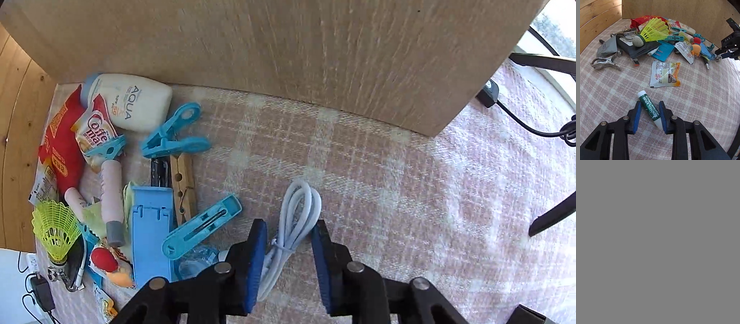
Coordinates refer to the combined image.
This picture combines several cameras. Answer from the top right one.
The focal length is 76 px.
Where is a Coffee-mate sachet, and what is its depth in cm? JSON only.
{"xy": [665, 74], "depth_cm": 13.4}
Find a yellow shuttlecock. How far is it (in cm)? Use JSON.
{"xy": [655, 32], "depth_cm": 13.0}
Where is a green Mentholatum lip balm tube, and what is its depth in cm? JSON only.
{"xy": [650, 108], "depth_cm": 11.4}
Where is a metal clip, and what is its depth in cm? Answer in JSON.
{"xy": [604, 62], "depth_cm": 14.0}
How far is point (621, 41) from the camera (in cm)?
16.7
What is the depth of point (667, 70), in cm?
13.4
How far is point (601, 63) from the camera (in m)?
0.136
